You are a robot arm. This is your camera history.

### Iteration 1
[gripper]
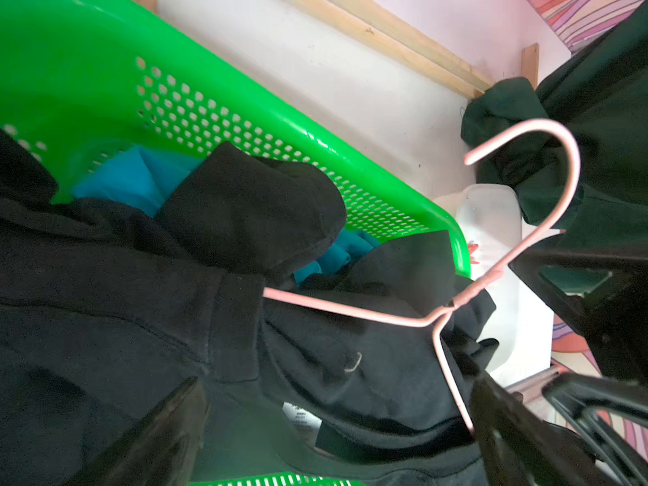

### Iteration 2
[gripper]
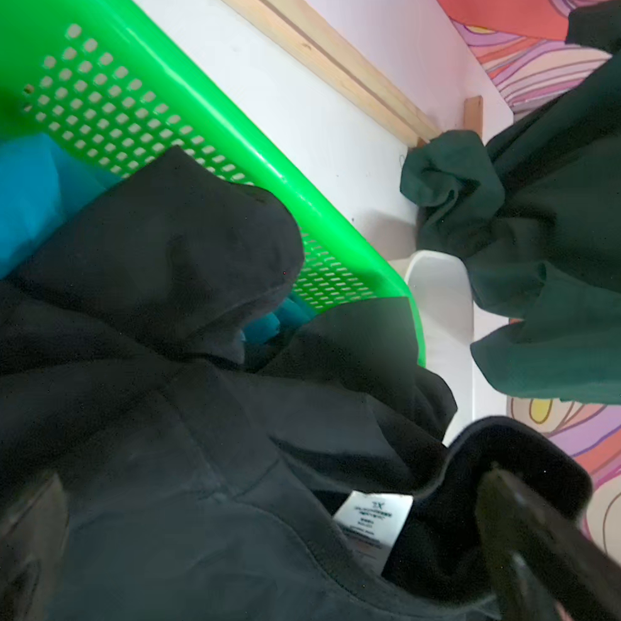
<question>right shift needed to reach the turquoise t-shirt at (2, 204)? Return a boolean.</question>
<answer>false</answer>
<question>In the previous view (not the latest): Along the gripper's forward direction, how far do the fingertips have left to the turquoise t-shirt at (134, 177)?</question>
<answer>Roughly 9 cm ahead of the tips.</answer>
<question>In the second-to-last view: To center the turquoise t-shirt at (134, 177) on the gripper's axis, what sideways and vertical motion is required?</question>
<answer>Correction is 11 cm left and 5 cm up.</answer>
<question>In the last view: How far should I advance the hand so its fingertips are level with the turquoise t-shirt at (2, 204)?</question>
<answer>Looks like 9 cm.</answer>
